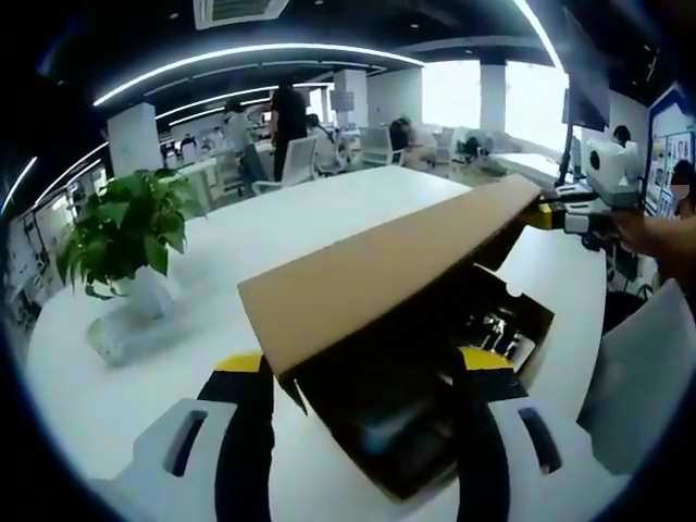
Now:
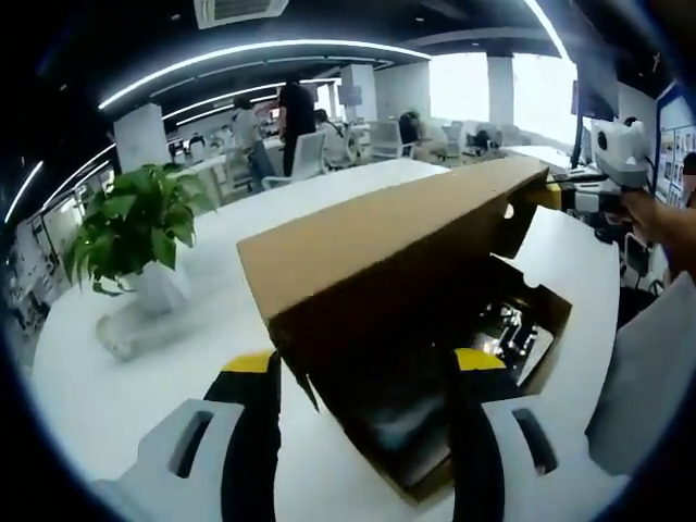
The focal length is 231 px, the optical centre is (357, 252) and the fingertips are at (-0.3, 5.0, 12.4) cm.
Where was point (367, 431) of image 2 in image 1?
[354, 435]
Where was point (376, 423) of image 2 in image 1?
[363, 427]
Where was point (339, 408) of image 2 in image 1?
[328, 414]
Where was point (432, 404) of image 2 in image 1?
[419, 407]
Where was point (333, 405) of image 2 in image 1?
[322, 411]
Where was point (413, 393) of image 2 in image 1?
[404, 397]
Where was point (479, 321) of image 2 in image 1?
[460, 330]
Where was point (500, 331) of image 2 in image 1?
[482, 339]
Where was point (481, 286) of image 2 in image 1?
[464, 296]
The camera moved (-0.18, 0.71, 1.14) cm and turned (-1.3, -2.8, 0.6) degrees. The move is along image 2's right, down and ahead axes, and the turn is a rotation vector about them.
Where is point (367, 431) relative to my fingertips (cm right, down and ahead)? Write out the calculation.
In image 1: (354, 435)
Lens distortion: too large to triangulate
Depth by eye ≈ 16.1 cm
Right of the camera ≈ 0.8 cm
Down from the camera ≈ 16.1 cm
From the fingertips = (right, down, depth) - fingertips = (0.8, 16.1, 16.1) - (-0.3, 5.0, 12.4) = (1.1, 11.1, 3.7) cm
Between the fingers? no
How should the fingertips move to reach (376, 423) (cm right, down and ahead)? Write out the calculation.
In image 1: (363, 427)
Lens distortion: too large to triangulate
Depth by eye ≈ 16.6 cm
Right of the camera ≈ 1.7 cm
Down from the camera ≈ 15.6 cm
From the fingertips = (right, down, depth) - fingertips = (1.7, 15.6, 16.6) - (-0.3, 5.0, 12.4) = (2.0, 10.6, 4.2) cm
Between the fingers? no
